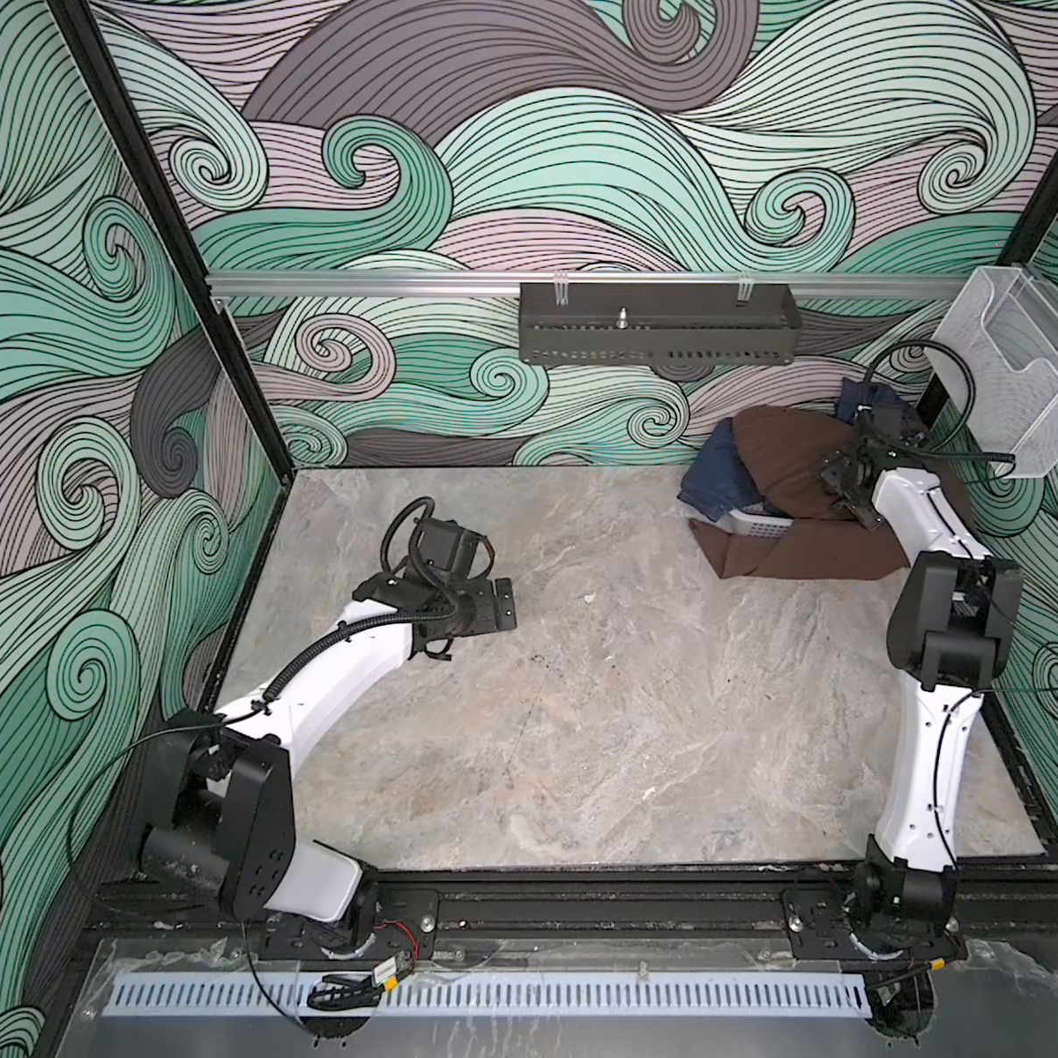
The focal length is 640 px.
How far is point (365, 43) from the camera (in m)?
0.769
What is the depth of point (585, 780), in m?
0.865
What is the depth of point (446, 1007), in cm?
70.3
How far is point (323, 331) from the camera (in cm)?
106.7
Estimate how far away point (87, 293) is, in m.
0.769
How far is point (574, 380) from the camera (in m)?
1.147
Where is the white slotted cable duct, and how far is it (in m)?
(125, 995), 0.708 m
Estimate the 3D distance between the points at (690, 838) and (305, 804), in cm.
50.3
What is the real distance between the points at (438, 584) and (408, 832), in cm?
37.0
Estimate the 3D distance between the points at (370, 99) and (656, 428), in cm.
69.4
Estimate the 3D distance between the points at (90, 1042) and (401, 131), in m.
1.108
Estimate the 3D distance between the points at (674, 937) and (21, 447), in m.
0.899
